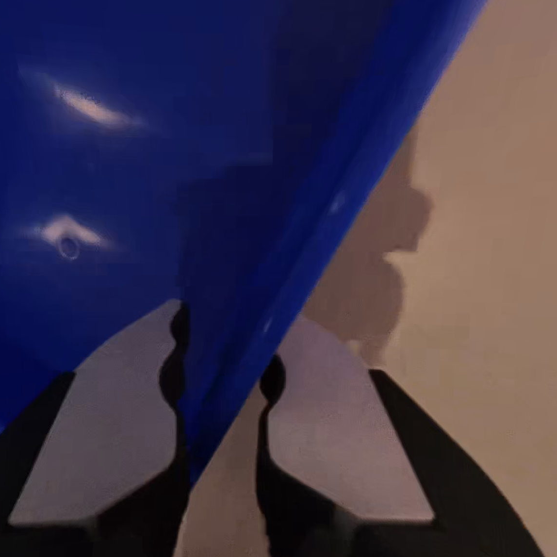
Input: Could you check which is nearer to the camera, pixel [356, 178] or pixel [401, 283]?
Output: I'd say pixel [356, 178].
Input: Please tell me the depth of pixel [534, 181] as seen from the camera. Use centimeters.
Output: Around 15.1cm.
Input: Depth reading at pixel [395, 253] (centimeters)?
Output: I'd say 16.6cm.
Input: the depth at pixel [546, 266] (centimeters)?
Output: The camera is 15.8cm from pixel [546, 266].
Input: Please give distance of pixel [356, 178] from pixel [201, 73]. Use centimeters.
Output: They're about 10.4cm apart.
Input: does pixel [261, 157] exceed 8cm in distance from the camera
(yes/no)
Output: yes
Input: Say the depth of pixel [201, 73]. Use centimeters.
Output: Approximately 15.9cm.
